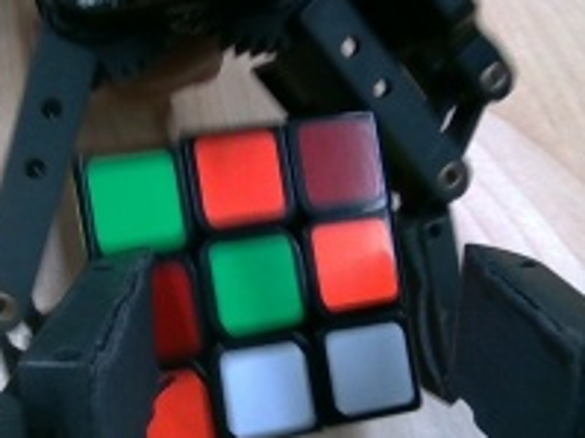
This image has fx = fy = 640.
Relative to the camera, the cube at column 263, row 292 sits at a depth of 4 in.
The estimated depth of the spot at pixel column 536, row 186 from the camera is 8 in.
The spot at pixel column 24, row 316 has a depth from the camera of 4 in.
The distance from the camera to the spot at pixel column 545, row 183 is 9 in.
